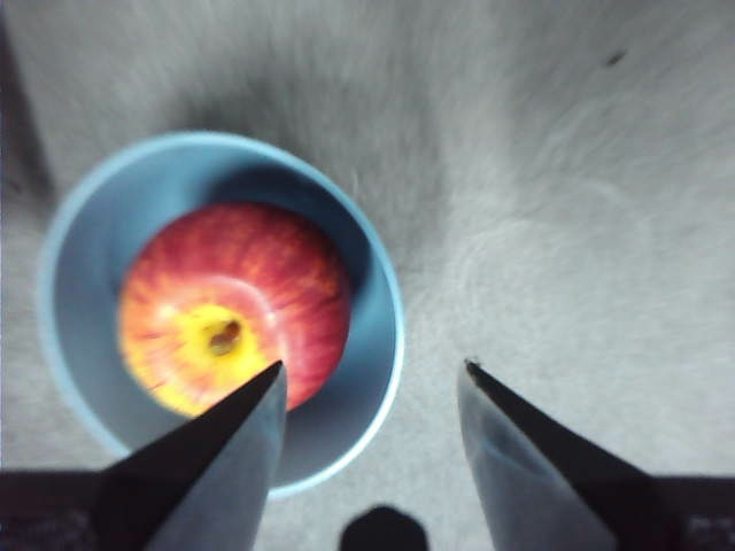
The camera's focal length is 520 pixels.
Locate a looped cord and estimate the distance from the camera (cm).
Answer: I don't see a looped cord.
Point to the apple, then give the depth in cm.
Answer: (x=236, y=304), 16.0cm
